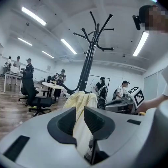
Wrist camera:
Need the farther of the point at (53, 97) and the point at (68, 68) from the camera.
(A) the point at (68, 68)
(B) the point at (53, 97)

(A) the point at (68, 68)

Compute the norm of the vector from the point at (114, 51) to the point at (100, 71).
(A) 0.42 meters
(B) 0.84 meters
(C) 1.71 meters

(C) 1.71 meters

Please tell me whether the point at (43, 72) or the point at (46, 44) is farther from the camera.
(A) the point at (46, 44)
(B) the point at (43, 72)

(B) the point at (43, 72)

